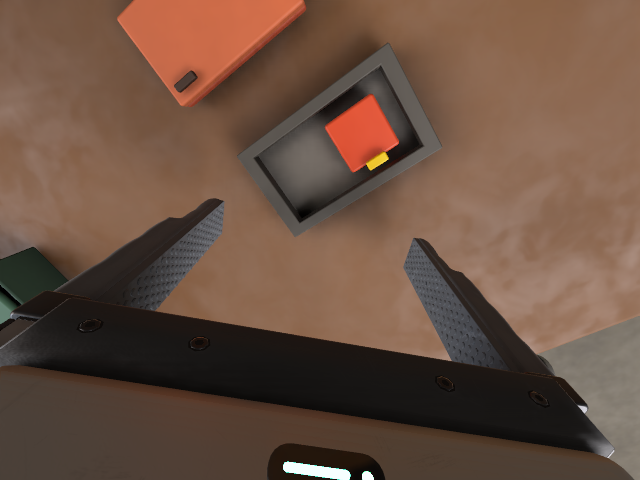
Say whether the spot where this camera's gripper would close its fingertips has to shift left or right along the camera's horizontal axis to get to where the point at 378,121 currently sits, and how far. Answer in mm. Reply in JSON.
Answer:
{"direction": "right", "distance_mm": 39}

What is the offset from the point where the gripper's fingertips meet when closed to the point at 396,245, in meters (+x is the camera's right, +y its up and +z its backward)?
(0.063, -0.008, -0.035)

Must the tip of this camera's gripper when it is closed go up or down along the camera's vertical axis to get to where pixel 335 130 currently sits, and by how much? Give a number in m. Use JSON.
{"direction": "up", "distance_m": 0.067}

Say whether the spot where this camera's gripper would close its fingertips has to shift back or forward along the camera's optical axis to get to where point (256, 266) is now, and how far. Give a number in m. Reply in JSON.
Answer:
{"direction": "forward", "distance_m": 0.054}

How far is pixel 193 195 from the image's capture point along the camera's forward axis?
0.243 m

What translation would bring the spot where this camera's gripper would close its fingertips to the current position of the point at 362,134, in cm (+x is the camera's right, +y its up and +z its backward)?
(2.9, 6.5, 1.4)

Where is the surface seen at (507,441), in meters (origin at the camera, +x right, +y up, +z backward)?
(0.038, -0.041, -0.062)

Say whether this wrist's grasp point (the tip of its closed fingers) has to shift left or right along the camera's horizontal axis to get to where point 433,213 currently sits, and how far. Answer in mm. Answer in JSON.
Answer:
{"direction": "right", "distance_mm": 89}

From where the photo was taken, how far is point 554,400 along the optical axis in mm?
75

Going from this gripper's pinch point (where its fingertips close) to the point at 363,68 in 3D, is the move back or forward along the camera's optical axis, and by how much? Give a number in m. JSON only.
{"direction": "back", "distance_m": 0.024}

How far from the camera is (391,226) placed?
0.781 feet

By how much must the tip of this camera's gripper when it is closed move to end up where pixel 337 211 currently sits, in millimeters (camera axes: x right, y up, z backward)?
(14, 17, -11)

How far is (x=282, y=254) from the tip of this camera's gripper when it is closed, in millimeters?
58

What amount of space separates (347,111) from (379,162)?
38mm

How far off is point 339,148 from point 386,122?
33mm

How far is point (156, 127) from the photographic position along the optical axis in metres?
0.227

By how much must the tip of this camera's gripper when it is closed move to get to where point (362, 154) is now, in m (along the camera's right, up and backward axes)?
(0.030, 0.053, 0.009)

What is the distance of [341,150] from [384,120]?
0.106 ft

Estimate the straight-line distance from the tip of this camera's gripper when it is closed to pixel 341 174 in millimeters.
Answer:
50

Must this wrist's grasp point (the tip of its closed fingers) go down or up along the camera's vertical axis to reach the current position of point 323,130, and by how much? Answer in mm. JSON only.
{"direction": "up", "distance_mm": 73}
